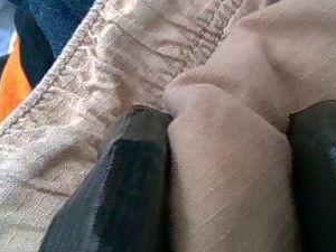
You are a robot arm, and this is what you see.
What's the range from the camera to the point at (x=71, y=210)? Report lengths in millimetres. 66 millimetres
How far from the camera would you say the point at (x=94, y=4) is? Report lengths in millimetres. 106 millimetres
The point at (x=67, y=117) or the point at (x=169, y=166): which one is nearer the camera? The point at (x=169, y=166)
Estimate the camera's range to the point at (x=216, y=100). Report lengths in millimetres. 83 millimetres
Where along the depth axis is the point at (x=218, y=196), counting from the camera? Report lengths in millimetres. 67 millimetres
How much distance separates the camera from the point at (x=122, y=166)? Report lengths in millimetres. 68 millimetres
How far off is the point at (x=169, y=166) from the point at (x=216, y=100)? Report lengths in millimetres. 17 millimetres
